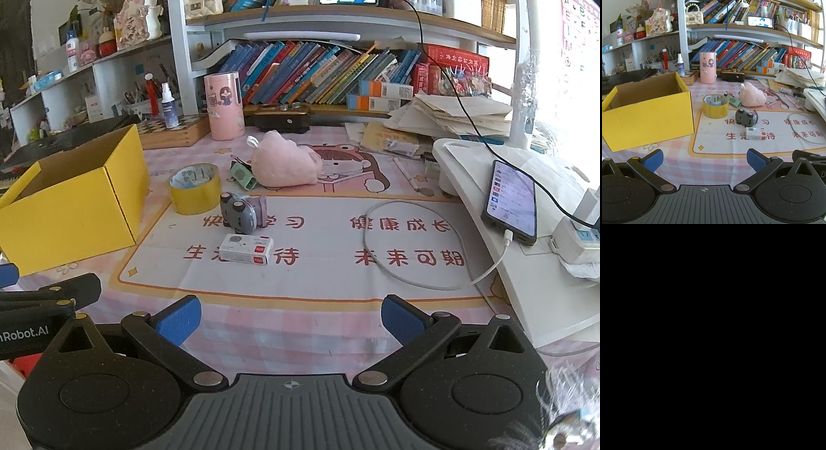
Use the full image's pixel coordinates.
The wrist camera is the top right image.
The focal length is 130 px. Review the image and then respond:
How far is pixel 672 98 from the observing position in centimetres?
25.4

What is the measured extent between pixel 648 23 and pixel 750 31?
2.137 feet

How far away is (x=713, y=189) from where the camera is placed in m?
0.057

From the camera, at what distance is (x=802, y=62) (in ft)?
2.202

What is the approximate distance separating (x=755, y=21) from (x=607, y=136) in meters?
0.859

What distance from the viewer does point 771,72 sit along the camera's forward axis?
2.397 ft

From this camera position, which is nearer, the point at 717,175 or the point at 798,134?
the point at 717,175

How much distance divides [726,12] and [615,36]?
962 mm

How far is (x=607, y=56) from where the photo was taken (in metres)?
0.782

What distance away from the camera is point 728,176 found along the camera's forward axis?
261 mm

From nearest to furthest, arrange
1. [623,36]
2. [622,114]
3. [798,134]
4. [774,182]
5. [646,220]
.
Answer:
1. [646,220]
2. [774,182]
3. [622,114]
4. [798,134]
5. [623,36]

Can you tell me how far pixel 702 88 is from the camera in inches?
23.45

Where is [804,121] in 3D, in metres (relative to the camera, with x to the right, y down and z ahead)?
(0.319, 0.029, 0.373)

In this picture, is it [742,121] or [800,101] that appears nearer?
[742,121]

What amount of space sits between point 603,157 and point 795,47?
1215 millimetres

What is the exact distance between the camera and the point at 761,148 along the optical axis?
281 millimetres

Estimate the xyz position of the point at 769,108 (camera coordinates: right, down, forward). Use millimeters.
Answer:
(206, -15, 445)

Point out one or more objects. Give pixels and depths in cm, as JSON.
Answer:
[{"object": "white bookshelf", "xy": [739, 30], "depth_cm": 69.5}]
